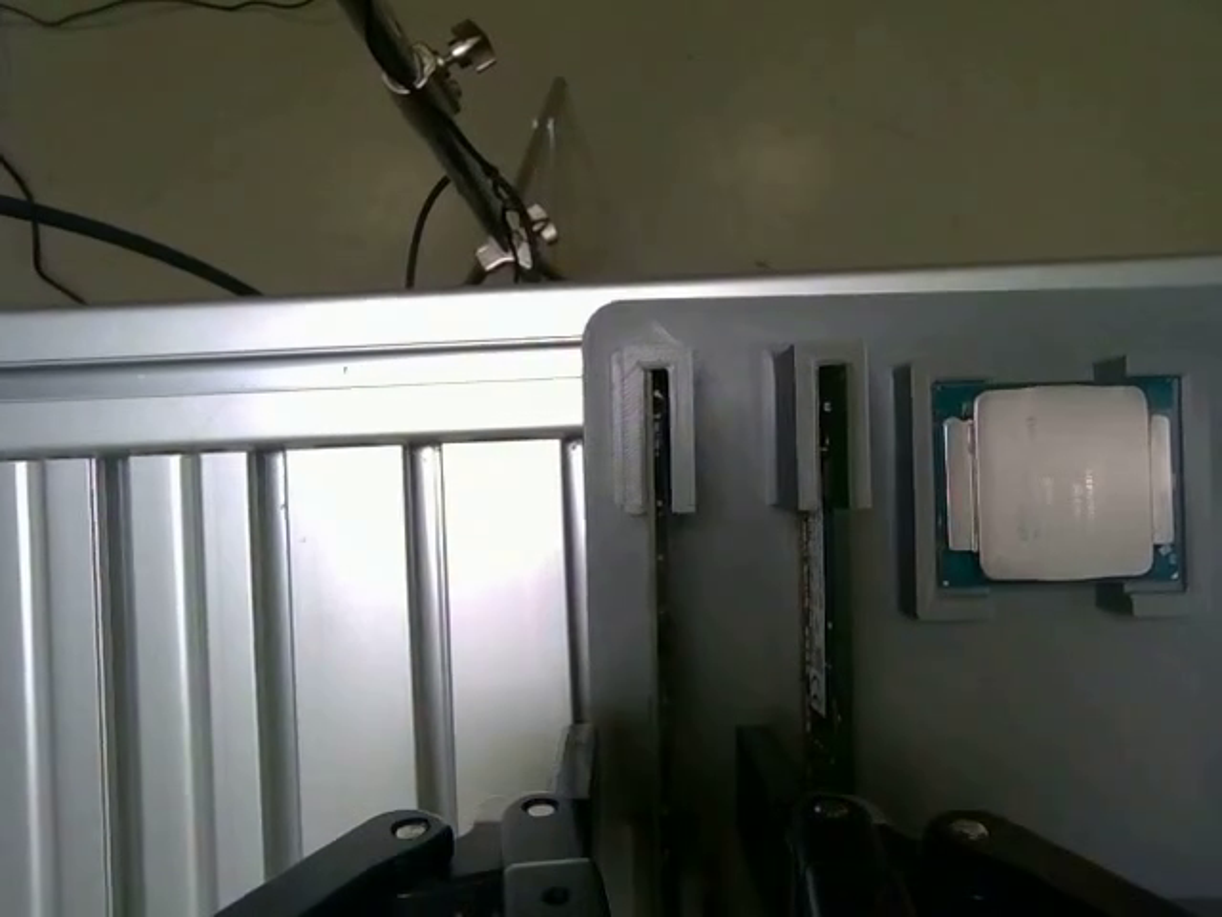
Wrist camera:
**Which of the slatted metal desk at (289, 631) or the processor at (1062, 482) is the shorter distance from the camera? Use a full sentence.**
In the comparison between the slatted metal desk at (289, 631) and the processor at (1062, 482), the closer to the camera is the processor.

